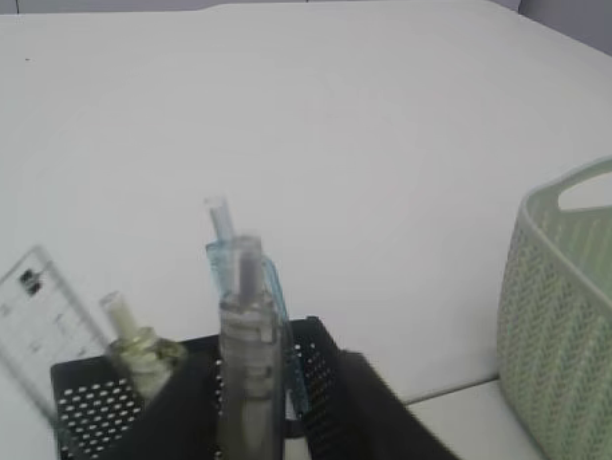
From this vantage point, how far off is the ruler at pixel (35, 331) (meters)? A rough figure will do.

0.13

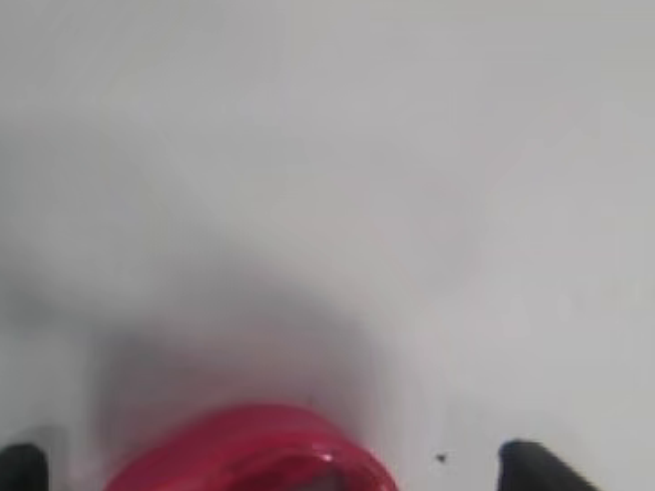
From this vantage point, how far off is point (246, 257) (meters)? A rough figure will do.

0.13

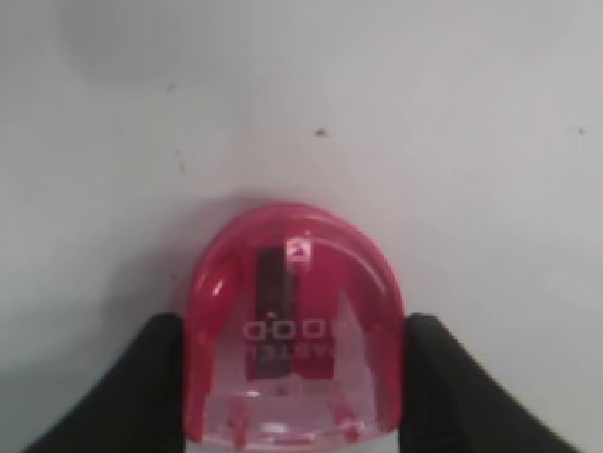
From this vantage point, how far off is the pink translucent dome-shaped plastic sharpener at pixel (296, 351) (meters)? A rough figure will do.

0.12

